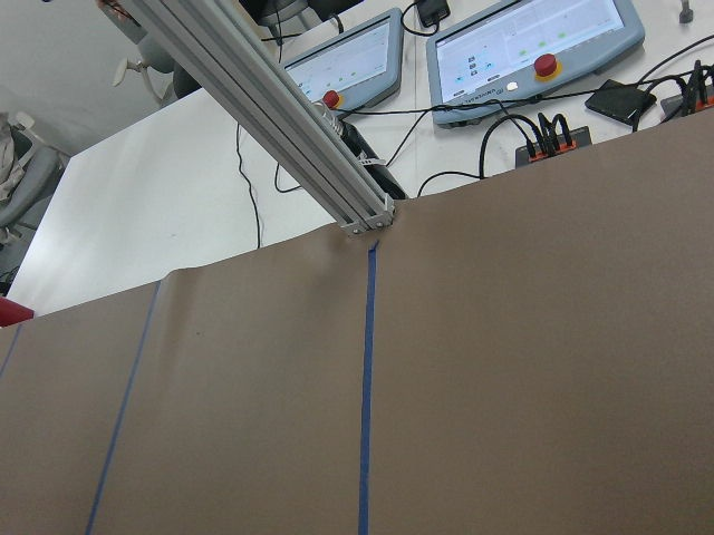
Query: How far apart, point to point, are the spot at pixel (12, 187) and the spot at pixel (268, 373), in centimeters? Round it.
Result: 280 cm
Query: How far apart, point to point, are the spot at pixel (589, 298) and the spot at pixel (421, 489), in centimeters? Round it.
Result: 23 cm
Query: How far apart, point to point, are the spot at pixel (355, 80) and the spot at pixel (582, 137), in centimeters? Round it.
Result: 46 cm
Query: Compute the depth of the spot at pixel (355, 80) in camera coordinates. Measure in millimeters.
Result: 949 mm
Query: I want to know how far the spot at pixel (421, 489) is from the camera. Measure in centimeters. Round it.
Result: 46 cm
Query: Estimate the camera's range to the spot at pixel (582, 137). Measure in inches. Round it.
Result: 25 in
